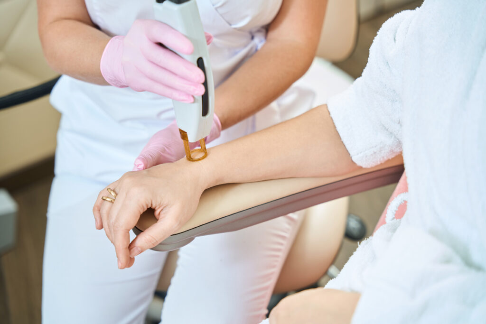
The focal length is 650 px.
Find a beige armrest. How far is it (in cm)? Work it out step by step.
Location: (269, 200)
Opposite edges: (135, 233), (401, 167)
Span in pixels = √((401 − 135)² + (233 − 167)²) = 274 px
Real span ≈ 44.4 cm
Depth = focal length × real span ÷ span in pixels = 650 × 44.4 ÷ 274 = 105.3 cm
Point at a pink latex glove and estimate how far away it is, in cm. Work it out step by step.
Location: (153, 62)
Opposite edges: (104, 47), (203, 78)
Span in pixels = √((203 − 104)² + (78 − 47)²) = 104 px
Real span ≈ 15.2 cm
Depth = focal length × real span ÷ span in pixels = 650 × 15.2 ÷ 104 = 95.0 cm
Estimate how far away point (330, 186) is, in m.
1.08
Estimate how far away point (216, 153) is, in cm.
106.0
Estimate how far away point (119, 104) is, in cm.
124.8
